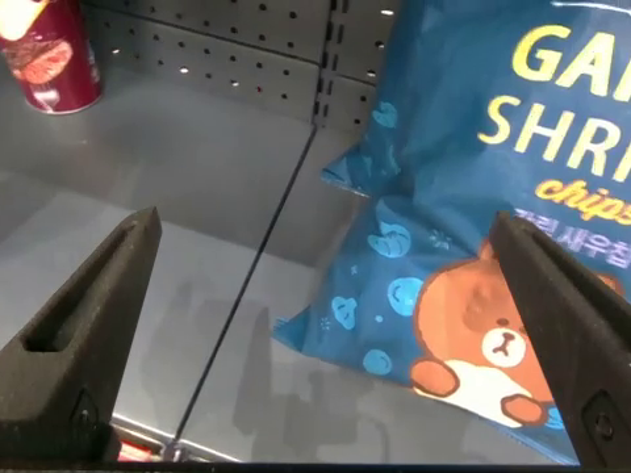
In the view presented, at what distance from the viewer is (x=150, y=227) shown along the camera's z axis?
0.112m

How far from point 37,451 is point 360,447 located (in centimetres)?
21.5

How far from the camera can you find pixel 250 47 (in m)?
0.359

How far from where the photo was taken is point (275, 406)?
0.828 ft

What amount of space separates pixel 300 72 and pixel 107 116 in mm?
180

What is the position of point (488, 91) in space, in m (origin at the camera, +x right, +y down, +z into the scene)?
(0.068, -0.058, 0.172)

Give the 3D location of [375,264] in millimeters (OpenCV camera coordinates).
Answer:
(30, 14, 219)

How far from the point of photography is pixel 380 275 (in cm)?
21.7

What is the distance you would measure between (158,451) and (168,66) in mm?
334

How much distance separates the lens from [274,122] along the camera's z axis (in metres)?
0.401

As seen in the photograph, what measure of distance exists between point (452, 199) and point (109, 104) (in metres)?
0.341

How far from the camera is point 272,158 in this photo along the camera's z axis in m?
0.374

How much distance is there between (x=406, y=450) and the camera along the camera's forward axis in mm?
249

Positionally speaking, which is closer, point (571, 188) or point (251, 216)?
point (571, 188)

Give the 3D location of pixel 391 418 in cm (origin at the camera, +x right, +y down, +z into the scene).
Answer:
(4.5, 10.9, 25.8)

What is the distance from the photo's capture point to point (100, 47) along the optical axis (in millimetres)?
417

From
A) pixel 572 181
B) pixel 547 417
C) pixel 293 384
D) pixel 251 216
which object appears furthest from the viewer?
pixel 251 216

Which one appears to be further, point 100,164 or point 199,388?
point 100,164

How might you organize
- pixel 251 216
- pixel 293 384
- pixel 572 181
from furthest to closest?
pixel 251 216 > pixel 293 384 > pixel 572 181

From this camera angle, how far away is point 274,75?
0.373 meters

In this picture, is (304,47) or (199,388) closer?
(199,388)

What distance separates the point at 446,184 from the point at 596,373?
11.6 centimetres

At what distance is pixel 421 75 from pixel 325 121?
0.200 metres
